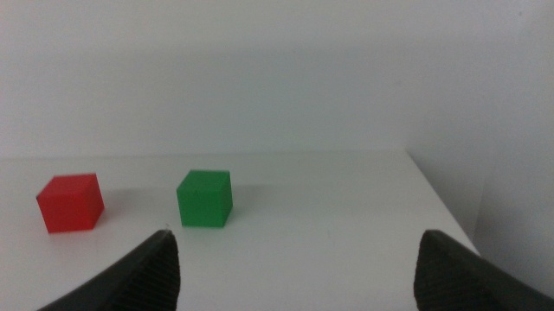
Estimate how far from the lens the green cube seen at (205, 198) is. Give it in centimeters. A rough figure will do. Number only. 45
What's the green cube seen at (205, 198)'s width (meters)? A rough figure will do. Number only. 0.07
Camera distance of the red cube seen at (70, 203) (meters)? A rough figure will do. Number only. 0.45
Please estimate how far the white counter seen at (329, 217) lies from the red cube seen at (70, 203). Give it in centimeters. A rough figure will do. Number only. 30
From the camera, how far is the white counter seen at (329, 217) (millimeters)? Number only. 473
